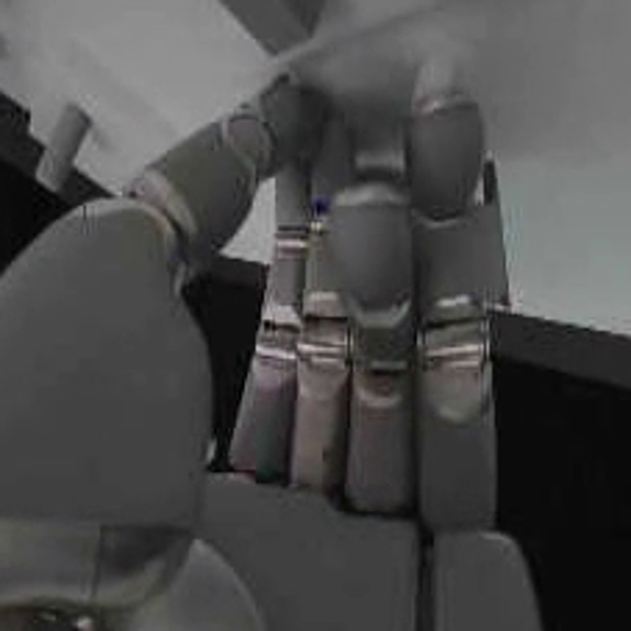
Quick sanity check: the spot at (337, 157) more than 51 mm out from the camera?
yes
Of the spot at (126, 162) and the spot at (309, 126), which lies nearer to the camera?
the spot at (309, 126)
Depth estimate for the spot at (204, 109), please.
146 mm
